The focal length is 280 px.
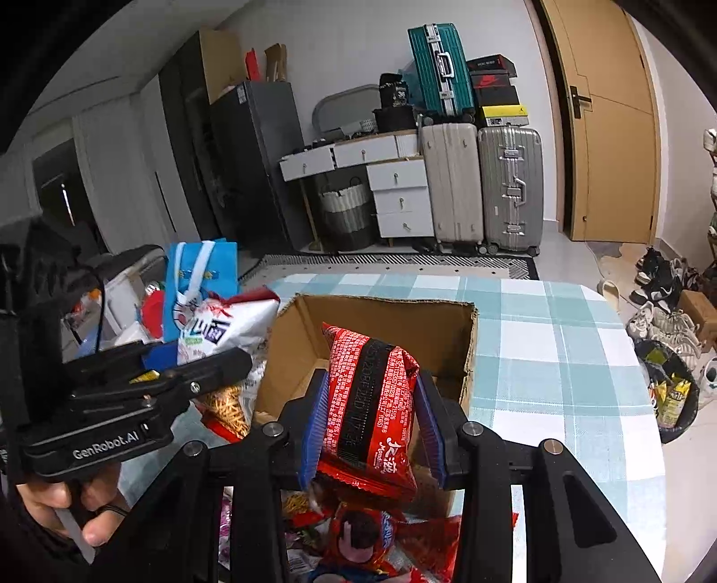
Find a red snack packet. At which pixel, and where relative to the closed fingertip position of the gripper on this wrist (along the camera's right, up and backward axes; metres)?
(369,398), offset (-0.002, -0.003, 0.013)

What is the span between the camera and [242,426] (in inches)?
6.74

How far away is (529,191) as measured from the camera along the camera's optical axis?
4.179 ft

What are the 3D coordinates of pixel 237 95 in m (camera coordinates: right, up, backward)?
(-0.936, 1.494, -1.309)

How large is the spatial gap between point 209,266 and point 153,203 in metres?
3.113

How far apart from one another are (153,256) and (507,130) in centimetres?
229.8

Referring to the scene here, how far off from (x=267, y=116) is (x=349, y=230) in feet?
3.509

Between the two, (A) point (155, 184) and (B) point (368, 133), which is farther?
(A) point (155, 184)

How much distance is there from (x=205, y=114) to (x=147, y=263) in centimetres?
129.7

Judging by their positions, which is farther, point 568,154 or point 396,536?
point 568,154

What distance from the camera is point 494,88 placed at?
1107mm

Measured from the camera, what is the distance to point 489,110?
1.195 metres

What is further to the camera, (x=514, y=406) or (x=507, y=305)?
(x=507, y=305)

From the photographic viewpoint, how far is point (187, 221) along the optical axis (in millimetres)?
2420

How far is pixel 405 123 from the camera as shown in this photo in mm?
1395

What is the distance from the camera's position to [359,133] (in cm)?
158.3

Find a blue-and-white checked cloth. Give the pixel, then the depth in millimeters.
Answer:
[559,350], 289 millimeters

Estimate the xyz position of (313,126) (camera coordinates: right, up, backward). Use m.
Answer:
(-0.448, 1.428, -1.776)

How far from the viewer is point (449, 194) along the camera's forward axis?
1515 mm
